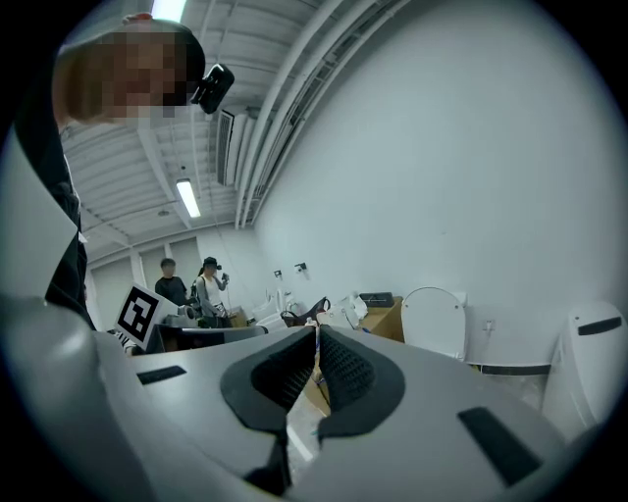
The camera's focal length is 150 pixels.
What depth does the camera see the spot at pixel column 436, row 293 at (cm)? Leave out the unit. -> 62.5
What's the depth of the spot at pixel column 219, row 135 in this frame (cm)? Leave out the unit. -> 124.6
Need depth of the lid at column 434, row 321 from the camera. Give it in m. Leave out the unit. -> 0.635
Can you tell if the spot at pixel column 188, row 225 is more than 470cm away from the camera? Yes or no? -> no
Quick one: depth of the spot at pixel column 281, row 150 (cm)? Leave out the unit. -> 175.5
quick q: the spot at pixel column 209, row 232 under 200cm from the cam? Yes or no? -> no
